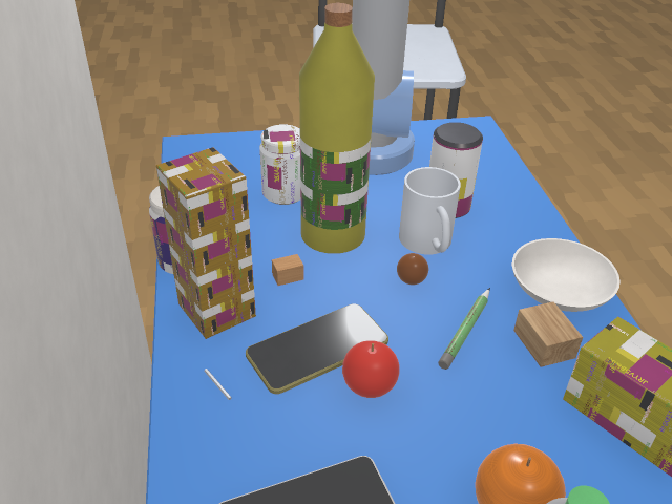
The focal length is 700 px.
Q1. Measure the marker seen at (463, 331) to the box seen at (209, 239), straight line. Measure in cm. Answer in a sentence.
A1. Measured in 3D, the distance from the marker seen at (463, 331) to the box seen at (209, 239) is 30.6 cm.

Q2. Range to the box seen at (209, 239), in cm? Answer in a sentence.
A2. The distance between the lens and the box seen at (209, 239) is 72.4 cm.

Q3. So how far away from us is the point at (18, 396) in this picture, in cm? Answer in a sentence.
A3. From the lens, the point at (18, 396) is about 60.4 cm away.

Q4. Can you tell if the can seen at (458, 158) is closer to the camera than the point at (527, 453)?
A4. nope

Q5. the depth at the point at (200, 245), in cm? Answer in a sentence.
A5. The camera sees the point at (200, 245) at a depth of 72.0 cm.

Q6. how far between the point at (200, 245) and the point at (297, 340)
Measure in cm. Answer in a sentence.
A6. The point at (200, 245) and the point at (297, 340) sit about 16.1 cm from each other.

